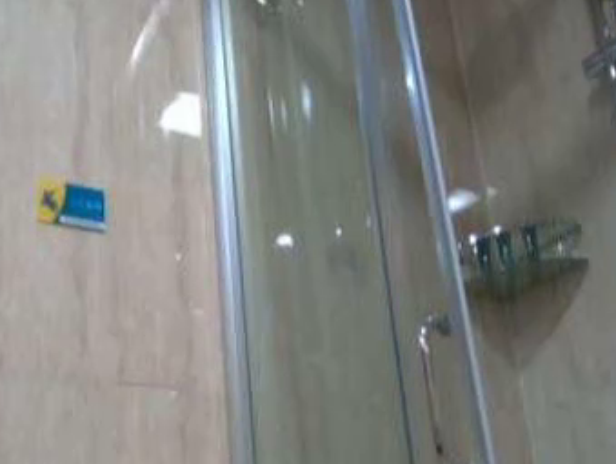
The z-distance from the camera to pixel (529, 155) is 64.2 inches.
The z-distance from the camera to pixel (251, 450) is 39.5 inches.
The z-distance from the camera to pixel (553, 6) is 64.6 inches.
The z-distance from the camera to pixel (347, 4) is 38.3 inches.
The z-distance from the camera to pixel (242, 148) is 47.1 inches.
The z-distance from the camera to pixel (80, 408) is 34.6 inches.
